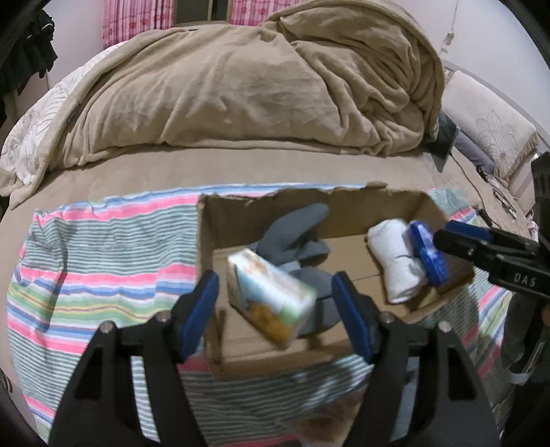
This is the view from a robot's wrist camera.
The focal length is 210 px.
* **further back: the surface at (392, 74) or the surface at (237, 317):** the surface at (392, 74)
* **the surface at (422, 207) depth from viewpoint:** 21.5 cm
* **viewer distance to the surface at (313, 96):** 32.8 cm
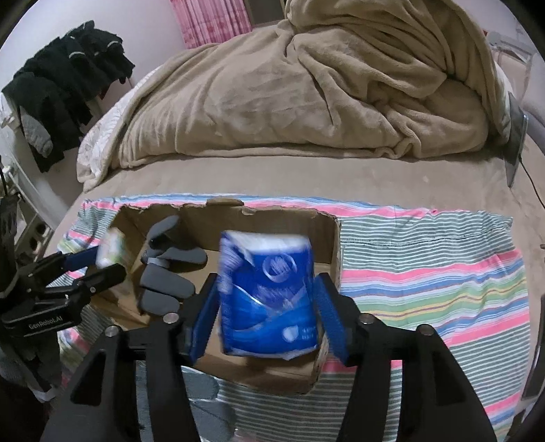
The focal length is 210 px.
* **further back: the surface at (405, 125) or the surface at (188, 281):** the surface at (405, 125)
* **the surface at (271, 233) depth from viewpoint:** 17.9 cm
* **viewer distance to the surface at (259, 387):** 9.1 cm
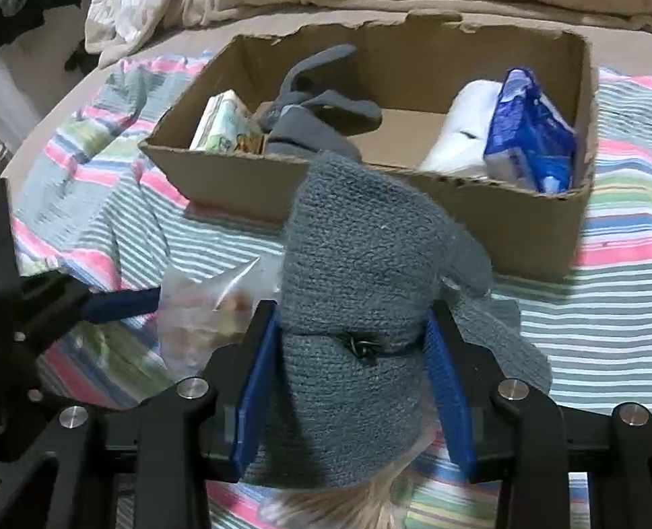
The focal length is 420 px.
* **further back: the surface at (114, 196) or the surface at (79, 43):** the surface at (79, 43)
* **the surface at (556, 223) depth from viewpoint:** 13.9 cm
* **viewer distance to the surface at (186, 173):** 24.1 cm
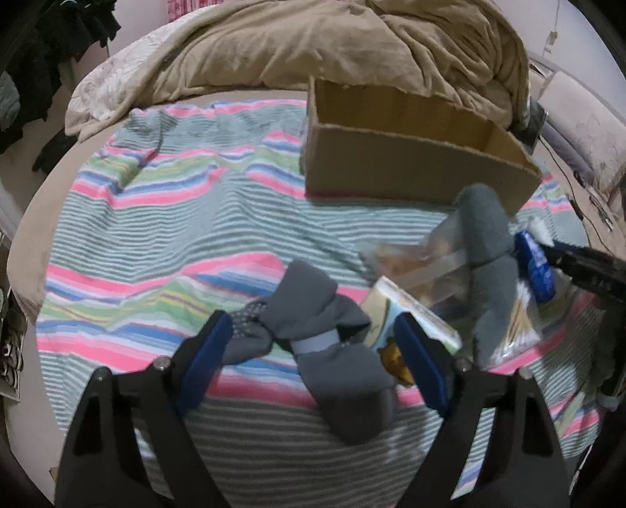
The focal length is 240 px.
* **further back: the surface at (386, 255) or the surface at (376, 81):** the surface at (376, 81)
* **the surface at (469, 177) depth from viewpoint:** 16.7 cm
* **viewer distance to the surface at (408, 107):** 22.4 cm
